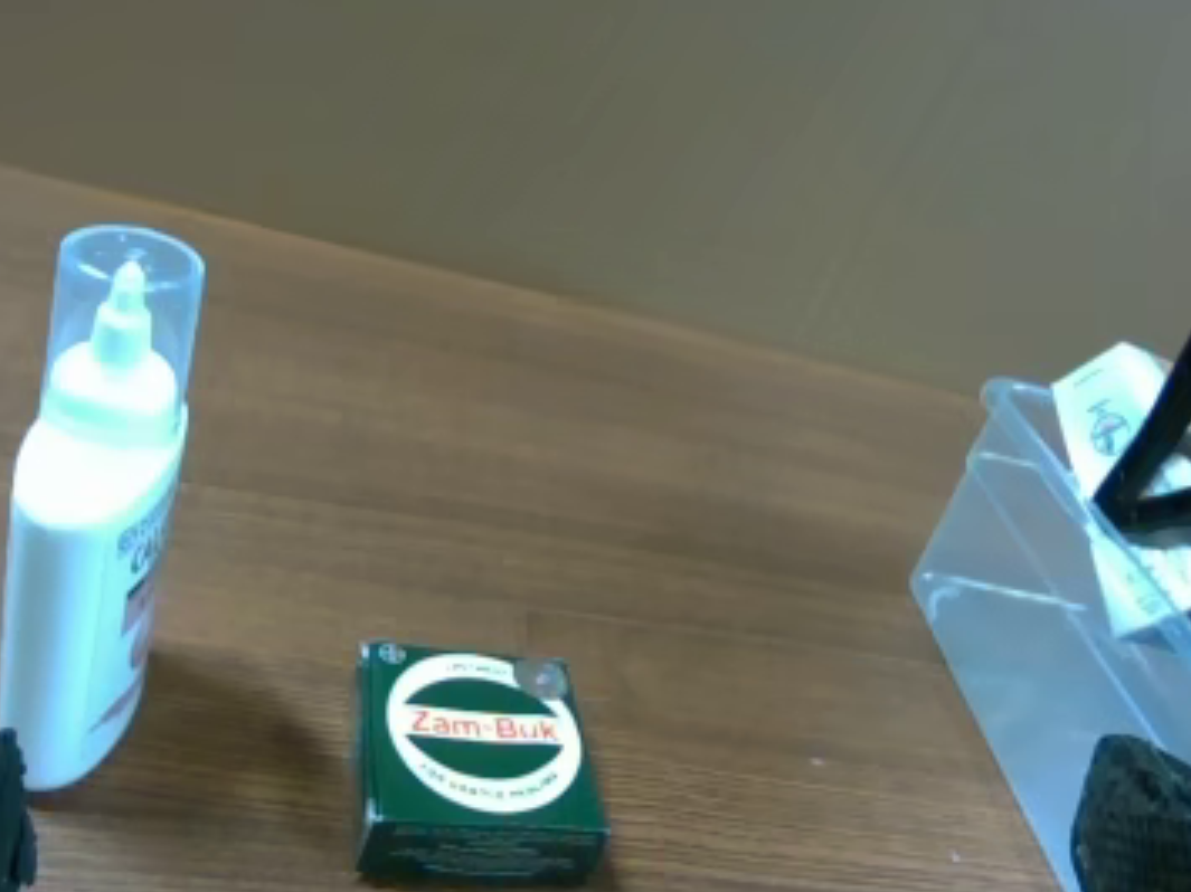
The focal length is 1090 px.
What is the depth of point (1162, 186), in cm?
63.0
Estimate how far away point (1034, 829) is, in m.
0.370
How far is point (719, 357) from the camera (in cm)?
63.4
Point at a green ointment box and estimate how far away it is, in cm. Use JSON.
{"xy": [471, 739], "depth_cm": 29.4}
